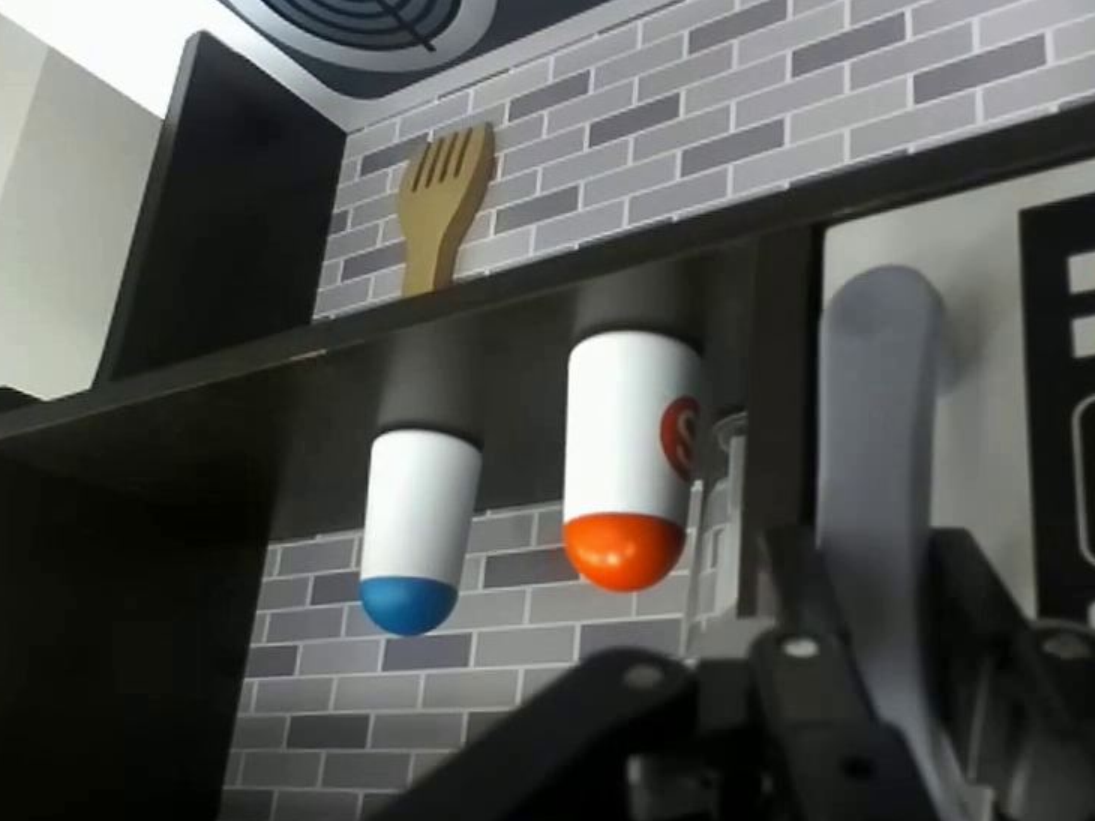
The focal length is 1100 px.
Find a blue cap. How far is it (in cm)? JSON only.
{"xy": [407, 602], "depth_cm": 32.1}
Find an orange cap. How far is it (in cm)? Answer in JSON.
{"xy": [620, 545], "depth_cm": 25.0}
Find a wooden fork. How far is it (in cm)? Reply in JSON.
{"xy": [440, 197], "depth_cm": 47.5}
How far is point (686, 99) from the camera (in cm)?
42.1
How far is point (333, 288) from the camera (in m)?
0.512
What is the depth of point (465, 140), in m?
0.482
